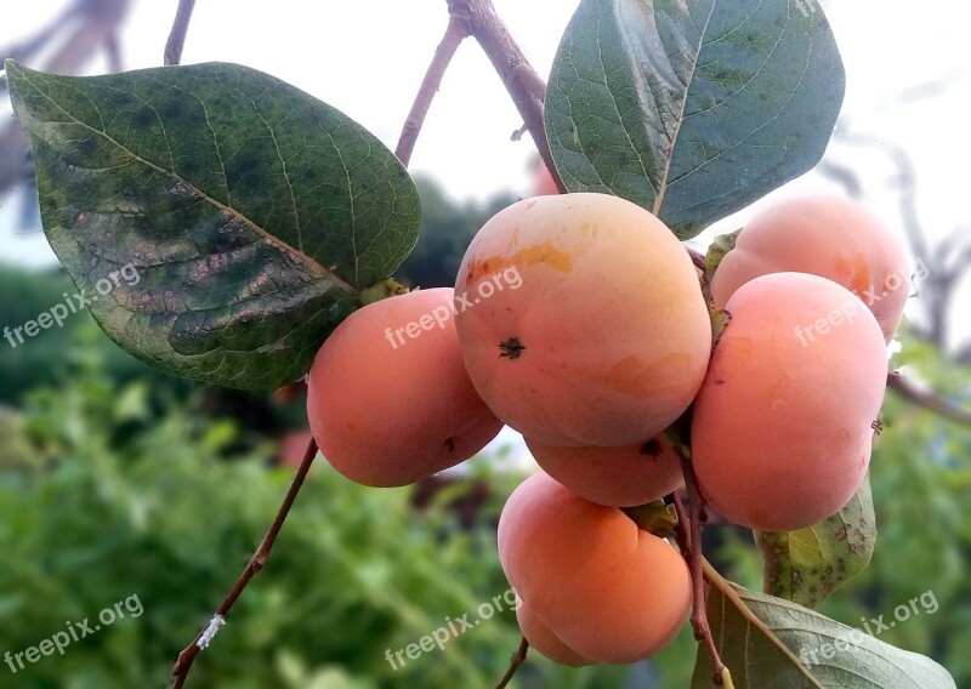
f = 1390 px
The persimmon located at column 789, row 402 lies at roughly 334 millimetres from the camera.
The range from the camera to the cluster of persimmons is 327 millimetres.
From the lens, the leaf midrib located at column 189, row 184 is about 372 millimetres away.
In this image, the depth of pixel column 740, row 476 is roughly 338 millimetres.
